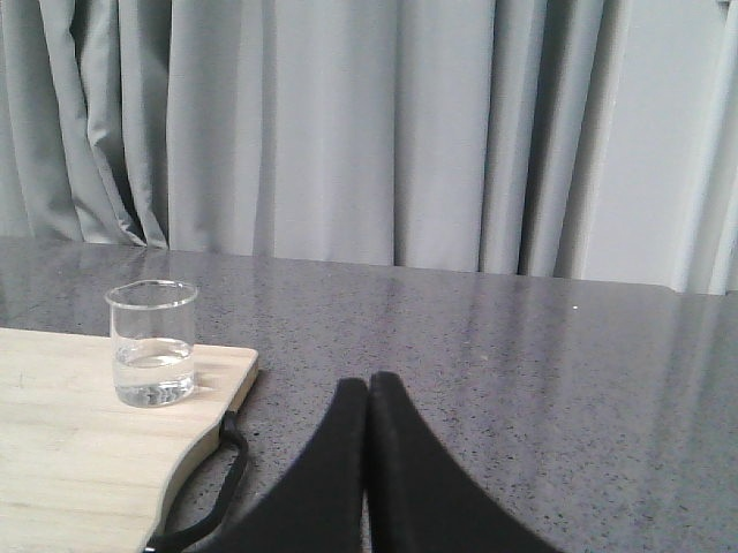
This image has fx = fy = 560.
Distance from camera to the spot at (379, 23) minus distance to the spot at (28, 474): what is it, in mm? No need to be exact. Answer in a sentence.
The depth gap between the spot at (28, 474) and the farther spot at (379, 23) is 399 mm.

So is the spot at (674, 523) further from the camera than 150 mm, would you say? Yes or no?
Yes

farther from camera: the spot at (90, 519) or the spot at (519, 165)? Answer in a sentence.
Comparing the spot at (519, 165) and the spot at (90, 519), the more distant object is the spot at (519, 165).

When you look at this picture and think about how far things are from the camera, which would you say is nearer, the spot at (227, 206) or the spot at (129, 406)? Answer in a sentence.
Out of the spot at (227, 206) and the spot at (129, 406), closest to the camera is the spot at (129, 406).

What's the distance between the spot at (379, 23) and the spot at (28, 474), in mm? No need to be exact. Answer in a sentence.
The real-world distance between the spot at (379, 23) and the spot at (28, 474) is approximately 567 mm.

